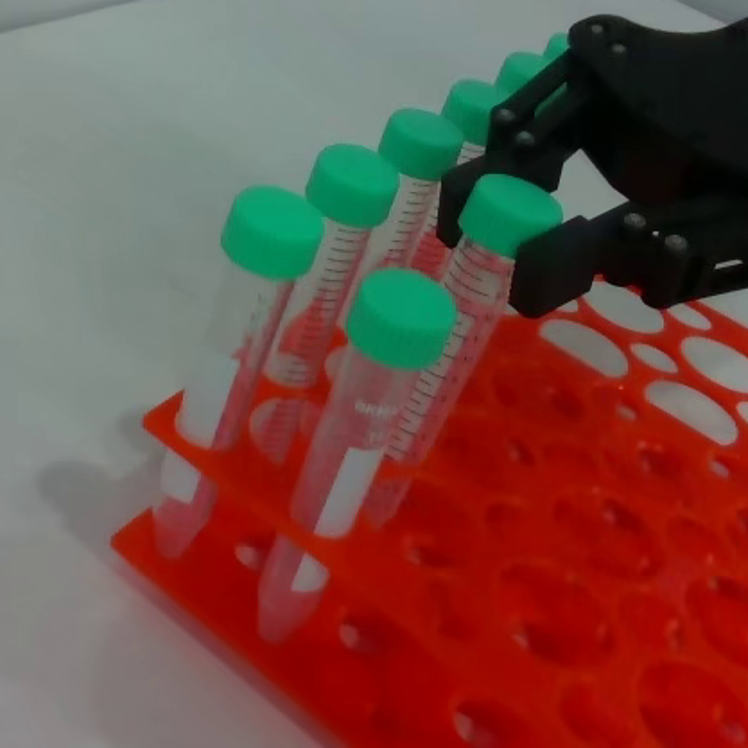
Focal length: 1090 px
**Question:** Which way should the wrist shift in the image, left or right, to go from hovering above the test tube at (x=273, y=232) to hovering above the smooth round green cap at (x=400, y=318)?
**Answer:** Right.

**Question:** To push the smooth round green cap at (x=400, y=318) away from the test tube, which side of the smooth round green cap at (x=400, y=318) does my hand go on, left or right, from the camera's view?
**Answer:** Left.

